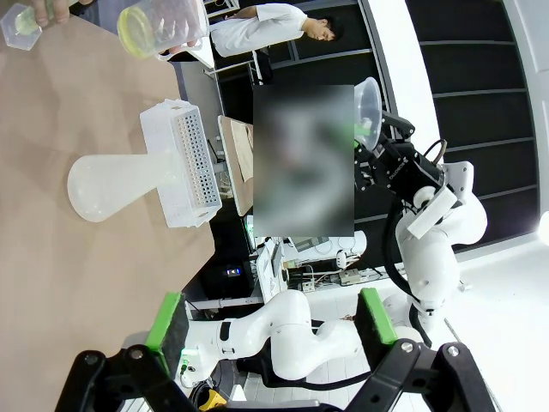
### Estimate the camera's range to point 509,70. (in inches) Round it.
Around 142 inches

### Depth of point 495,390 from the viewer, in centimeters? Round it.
Around 199 centimeters

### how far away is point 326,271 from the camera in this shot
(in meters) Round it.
Around 4.55 meters

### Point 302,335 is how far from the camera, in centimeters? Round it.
Around 70 centimeters

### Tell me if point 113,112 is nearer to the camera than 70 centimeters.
Yep

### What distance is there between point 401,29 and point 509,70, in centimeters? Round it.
Around 200 centimeters

